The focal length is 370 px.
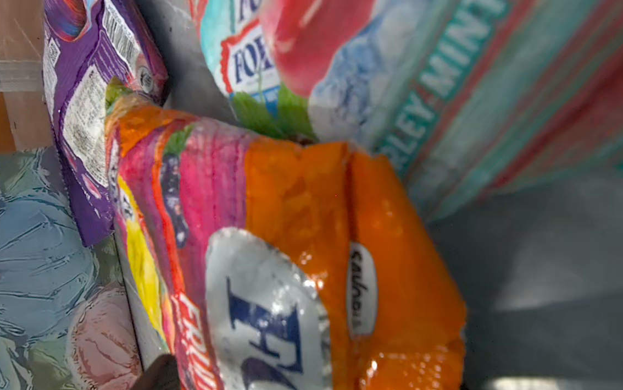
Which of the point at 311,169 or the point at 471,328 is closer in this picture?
the point at 311,169

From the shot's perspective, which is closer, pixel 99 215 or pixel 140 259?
pixel 140 259

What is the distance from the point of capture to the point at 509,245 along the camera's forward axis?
80 millimetres

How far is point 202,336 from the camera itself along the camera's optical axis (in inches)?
3.98

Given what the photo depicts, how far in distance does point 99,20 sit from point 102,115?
0.046 m

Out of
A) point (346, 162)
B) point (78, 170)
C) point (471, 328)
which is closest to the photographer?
point (346, 162)

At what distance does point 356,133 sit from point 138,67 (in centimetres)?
14.0

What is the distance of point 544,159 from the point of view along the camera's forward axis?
56 millimetres

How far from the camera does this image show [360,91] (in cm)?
6.3

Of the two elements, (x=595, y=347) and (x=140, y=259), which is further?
(x=140, y=259)

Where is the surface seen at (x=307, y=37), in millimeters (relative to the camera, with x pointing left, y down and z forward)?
(1, -27, 66)

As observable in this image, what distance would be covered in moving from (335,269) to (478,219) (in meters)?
0.036

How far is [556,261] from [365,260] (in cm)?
3.8

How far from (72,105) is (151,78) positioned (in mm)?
77

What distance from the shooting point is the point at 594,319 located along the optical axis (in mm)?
72

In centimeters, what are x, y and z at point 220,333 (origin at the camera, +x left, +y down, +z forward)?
(2.3, 3.2, 9.4)

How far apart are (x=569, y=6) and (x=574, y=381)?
6.8cm

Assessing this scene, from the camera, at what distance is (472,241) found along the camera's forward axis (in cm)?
8.5

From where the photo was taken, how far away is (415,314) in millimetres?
69

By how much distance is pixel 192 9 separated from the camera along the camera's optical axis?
0.106 m

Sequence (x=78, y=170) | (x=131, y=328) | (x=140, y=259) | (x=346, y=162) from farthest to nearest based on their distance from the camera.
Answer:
(x=131, y=328) > (x=78, y=170) > (x=140, y=259) > (x=346, y=162)

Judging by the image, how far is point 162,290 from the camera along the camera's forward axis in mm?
116

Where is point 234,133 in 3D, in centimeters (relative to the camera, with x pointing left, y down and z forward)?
(1.9, -1.4, 8.7)
